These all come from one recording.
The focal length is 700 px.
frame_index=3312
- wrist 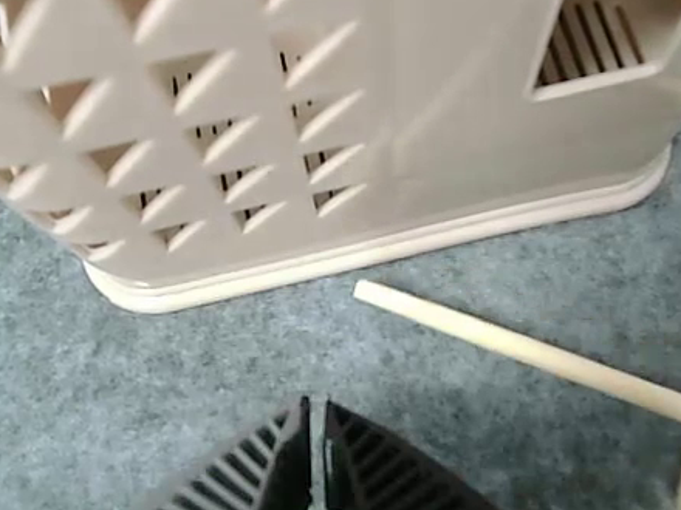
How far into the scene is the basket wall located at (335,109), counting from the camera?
11.8 centimeters.
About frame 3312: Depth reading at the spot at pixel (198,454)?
15.8 centimeters.
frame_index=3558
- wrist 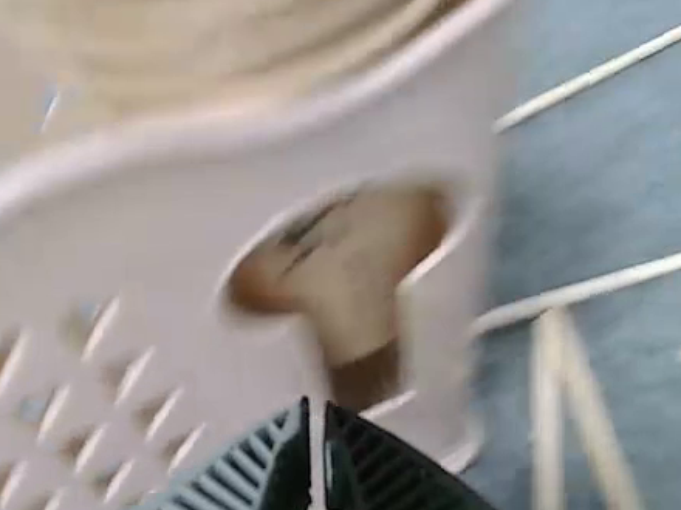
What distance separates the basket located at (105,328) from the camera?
13.0 centimeters.
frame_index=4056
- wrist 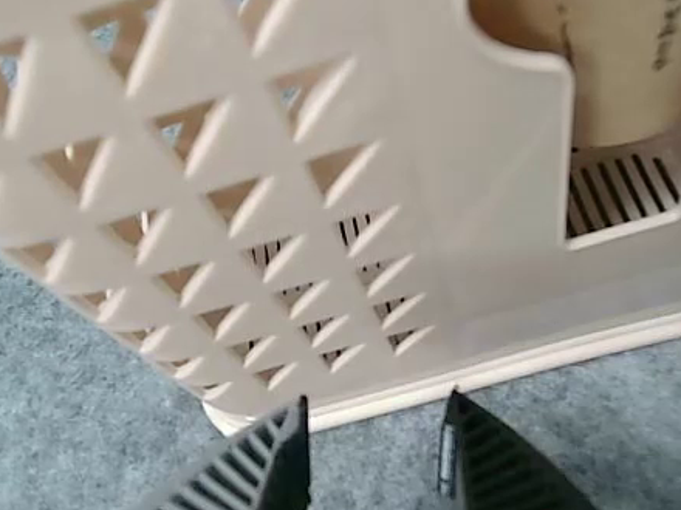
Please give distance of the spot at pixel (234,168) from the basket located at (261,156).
0.4 centimeters.
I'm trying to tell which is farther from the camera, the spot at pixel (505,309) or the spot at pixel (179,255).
The spot at pixel (505,309).
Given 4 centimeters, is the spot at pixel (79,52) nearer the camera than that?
No.
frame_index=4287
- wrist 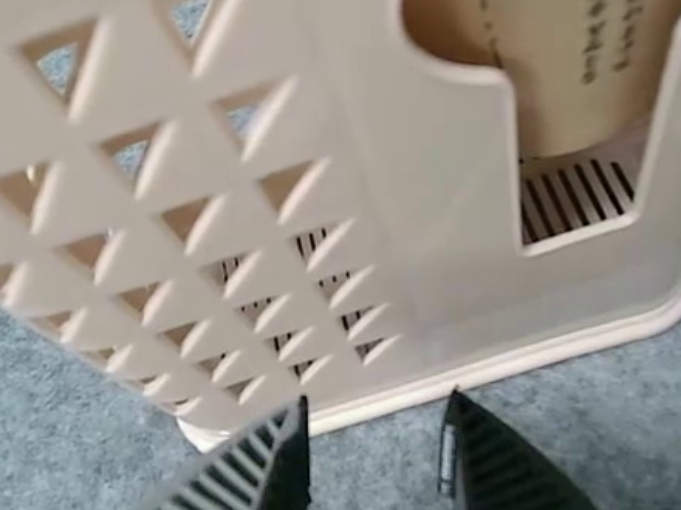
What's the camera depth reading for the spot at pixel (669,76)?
10.4 centimeters.
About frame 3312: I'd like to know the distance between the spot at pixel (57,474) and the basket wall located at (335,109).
10.6 centimeters.
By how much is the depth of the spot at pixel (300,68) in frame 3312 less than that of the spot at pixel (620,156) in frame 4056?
5.9 centimeters.
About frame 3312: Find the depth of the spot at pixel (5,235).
18.1 centimeters.
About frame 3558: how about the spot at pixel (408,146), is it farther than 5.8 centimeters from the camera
Yes.
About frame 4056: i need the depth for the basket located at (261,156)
9.8 centimeters.
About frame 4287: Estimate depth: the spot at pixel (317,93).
9.1 centimeters.
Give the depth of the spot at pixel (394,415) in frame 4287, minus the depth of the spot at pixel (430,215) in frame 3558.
3.3 centimeters.
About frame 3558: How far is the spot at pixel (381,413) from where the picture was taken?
19.2 centimeters.
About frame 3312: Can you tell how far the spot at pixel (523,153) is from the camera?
14.5 centimeters.
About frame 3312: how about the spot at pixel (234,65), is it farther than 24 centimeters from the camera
No.
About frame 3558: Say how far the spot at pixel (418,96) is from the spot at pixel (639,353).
16.9 centimeters.
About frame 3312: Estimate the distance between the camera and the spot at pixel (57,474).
15.9 centimeters.
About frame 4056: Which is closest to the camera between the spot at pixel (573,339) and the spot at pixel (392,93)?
The spot at pixel (392,93).
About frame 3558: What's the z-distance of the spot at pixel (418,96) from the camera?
12.0 centimeters.
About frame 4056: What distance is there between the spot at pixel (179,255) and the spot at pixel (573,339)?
10.5 centimeters.
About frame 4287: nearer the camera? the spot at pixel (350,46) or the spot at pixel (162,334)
The spot at pixel (350,46).
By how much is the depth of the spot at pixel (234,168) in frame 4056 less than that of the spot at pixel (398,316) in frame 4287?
4.8 centimeters.
